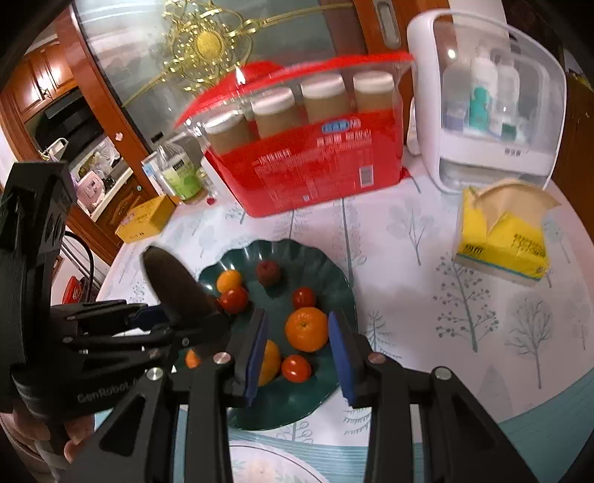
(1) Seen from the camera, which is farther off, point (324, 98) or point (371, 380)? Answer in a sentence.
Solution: Point (324, 98) is deeper.
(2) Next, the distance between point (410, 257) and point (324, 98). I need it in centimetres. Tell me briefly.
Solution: Straight line: 22.2 cm.
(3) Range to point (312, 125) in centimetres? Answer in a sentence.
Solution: The depth is 24.3 cm.
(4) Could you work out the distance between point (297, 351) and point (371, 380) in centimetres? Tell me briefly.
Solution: About 17.0 cm apart.
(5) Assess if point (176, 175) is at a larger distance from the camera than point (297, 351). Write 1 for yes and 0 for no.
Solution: 1
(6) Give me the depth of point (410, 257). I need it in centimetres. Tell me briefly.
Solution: Roughly 26.1 cm.
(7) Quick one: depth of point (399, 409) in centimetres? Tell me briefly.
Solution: Around 5.2 cm.
